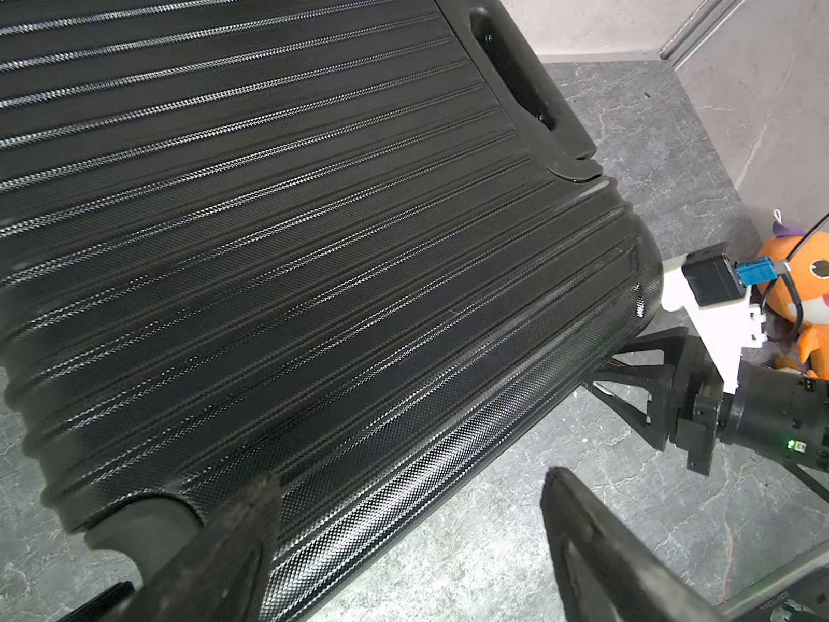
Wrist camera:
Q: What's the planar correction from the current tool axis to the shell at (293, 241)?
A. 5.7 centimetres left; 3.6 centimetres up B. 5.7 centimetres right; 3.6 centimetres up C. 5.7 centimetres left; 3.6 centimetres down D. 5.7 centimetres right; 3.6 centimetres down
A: A
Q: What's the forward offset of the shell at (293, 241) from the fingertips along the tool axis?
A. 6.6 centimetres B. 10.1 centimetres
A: B
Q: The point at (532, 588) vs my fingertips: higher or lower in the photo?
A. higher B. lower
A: B
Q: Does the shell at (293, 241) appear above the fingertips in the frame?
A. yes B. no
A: A
